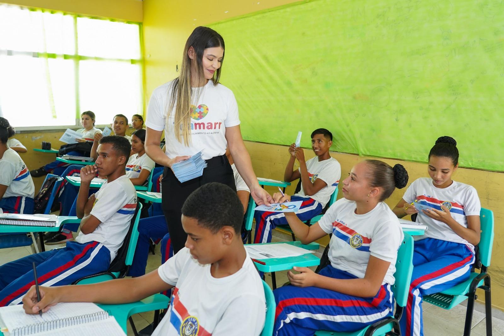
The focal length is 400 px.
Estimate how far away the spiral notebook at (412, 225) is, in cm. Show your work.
Edges: (400, 223), (427, 227)
Actual size ≈ 14.5 cm
Size in pixels = √((427 - 400)² + (227 - 223)²) = 27 px
Depth = focal length × actual size / size in pixels = 400 × 14.5 / 27 = 214.8 cm
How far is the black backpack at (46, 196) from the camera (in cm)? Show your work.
Edges: (53, 175), (35, 213)
Actual size ≈ 32.7 cm
Size in pixels = √((53 - 35)² + (213 - 175)²) = 42 px
Depth = focal length × actual size / size in pixels = 400 × 32.7 / 42 = 311.4 cm
